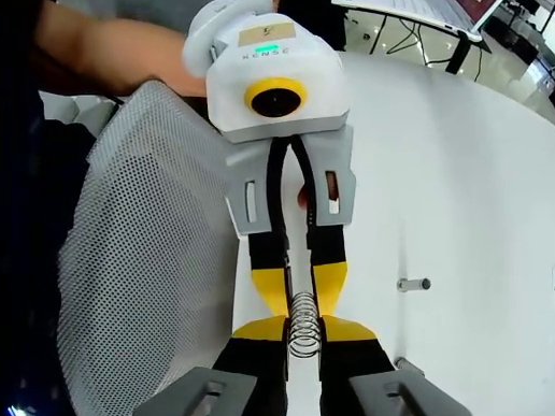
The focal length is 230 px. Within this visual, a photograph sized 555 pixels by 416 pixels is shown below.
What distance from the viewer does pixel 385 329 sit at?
20.8 centimetres

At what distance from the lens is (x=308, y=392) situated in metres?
0.192

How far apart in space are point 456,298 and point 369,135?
254mm

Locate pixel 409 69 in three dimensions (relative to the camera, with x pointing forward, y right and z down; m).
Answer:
(0.352, 0.265, -0.295)

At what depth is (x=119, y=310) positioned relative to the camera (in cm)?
16.2

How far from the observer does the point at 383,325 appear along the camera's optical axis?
0.690 ft

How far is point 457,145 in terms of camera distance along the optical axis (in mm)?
278

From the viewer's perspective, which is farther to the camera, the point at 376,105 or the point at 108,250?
the point at 376,105

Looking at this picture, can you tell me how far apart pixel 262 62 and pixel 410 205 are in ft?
0.835

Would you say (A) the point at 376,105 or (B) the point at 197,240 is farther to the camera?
(A) the point at 376,105

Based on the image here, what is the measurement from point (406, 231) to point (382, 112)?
19.4 centimetres

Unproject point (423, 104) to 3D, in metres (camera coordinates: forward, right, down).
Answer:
(0.313, 0.252, -0.188)

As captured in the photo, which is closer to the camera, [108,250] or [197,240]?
[108,250]

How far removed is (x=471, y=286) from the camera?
20.4cm

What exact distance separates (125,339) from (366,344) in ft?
0.714

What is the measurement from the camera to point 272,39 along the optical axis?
7.7cm

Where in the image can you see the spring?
(306,324)

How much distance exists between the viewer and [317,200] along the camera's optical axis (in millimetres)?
133
